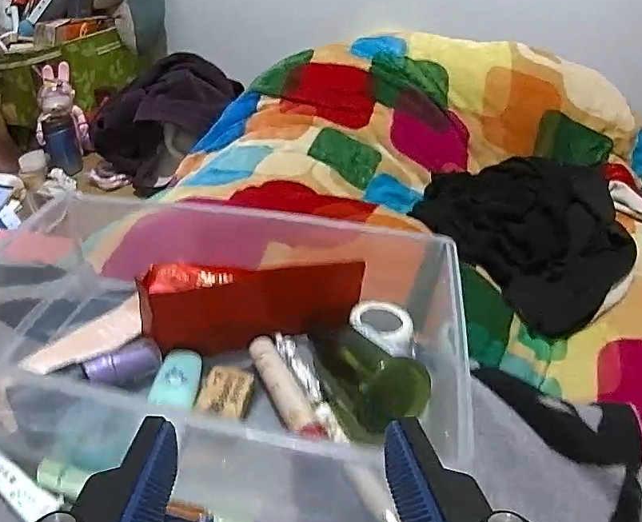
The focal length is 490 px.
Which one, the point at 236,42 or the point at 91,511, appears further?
the point at 236,42

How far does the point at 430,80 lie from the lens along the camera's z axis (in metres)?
0.801

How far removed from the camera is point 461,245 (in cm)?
56.0

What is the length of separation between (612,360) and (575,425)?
0.266 meters

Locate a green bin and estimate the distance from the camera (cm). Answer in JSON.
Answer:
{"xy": [113, 61], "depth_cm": 159.6}

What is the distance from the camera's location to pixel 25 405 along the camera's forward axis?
17.6cm

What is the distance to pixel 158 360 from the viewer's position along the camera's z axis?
0.265 metres

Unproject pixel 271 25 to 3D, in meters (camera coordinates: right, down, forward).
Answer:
(-0.164, -0.865, 1.662)

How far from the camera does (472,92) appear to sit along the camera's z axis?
0.782m

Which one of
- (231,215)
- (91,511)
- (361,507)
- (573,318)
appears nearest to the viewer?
(91,511)

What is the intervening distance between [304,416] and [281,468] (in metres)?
0.072

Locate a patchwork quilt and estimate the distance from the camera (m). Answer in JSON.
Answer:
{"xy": [487, 114], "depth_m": 0.779}

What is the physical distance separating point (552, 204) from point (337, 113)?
0.359 metres

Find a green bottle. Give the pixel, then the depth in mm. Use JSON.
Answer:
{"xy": [379, 378], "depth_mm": 212}

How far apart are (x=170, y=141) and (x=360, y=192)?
0.479 m

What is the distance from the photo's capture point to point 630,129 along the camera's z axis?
29.48 inches

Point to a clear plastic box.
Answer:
(451, 338)

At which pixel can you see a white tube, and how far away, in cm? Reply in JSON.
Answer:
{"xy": [7, 474], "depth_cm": 18.4}

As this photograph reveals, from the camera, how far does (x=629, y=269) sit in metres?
0.534

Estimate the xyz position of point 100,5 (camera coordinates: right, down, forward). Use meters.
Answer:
(-0.797, -0.989, 1.549)

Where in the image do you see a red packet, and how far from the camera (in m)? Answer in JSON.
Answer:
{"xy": [255, 298], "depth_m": 0.275}

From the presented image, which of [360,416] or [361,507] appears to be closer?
[361,507]

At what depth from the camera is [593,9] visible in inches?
50.24
